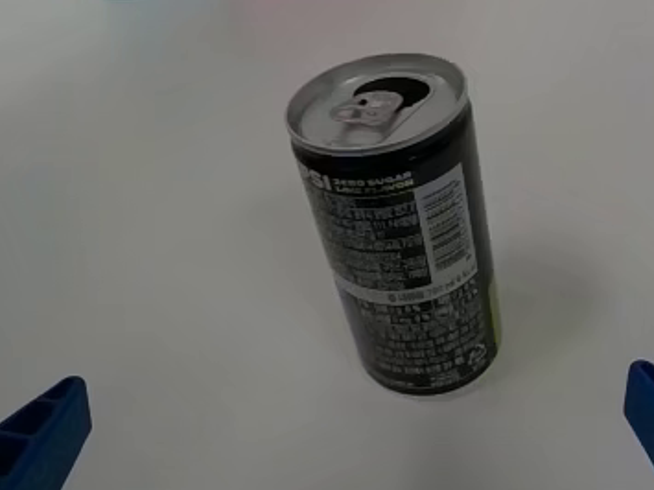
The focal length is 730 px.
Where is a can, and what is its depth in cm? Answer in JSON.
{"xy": [389, 174], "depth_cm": 18.7}
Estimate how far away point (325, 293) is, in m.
0.29
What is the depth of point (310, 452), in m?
0.23
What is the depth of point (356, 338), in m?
0.24
